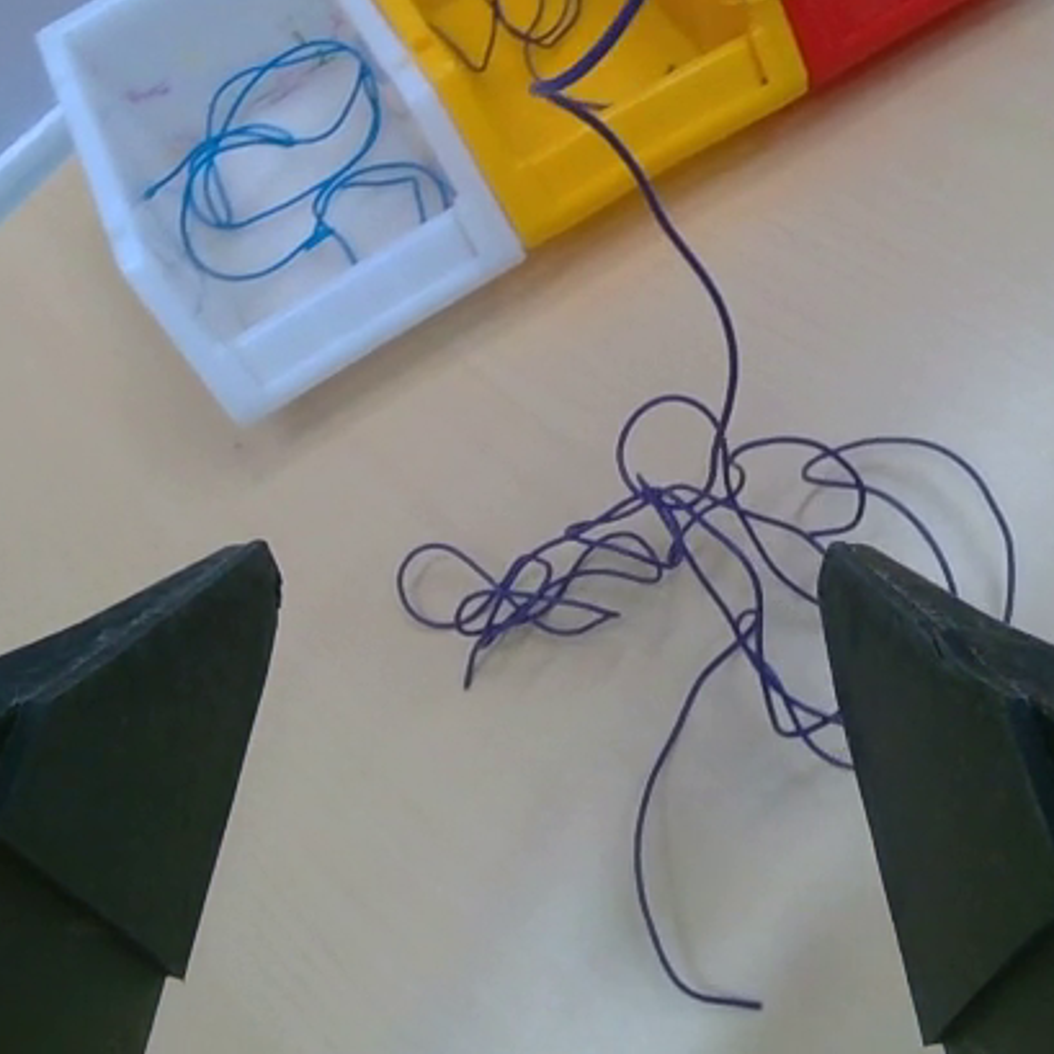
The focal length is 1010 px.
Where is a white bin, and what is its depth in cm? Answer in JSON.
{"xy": [140, 63], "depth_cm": 41.4}
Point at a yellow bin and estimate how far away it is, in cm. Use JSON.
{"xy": [707, 63], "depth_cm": 35.6}
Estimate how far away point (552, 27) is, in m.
0.438
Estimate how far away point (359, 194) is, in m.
0.421
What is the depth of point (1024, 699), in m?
0.086
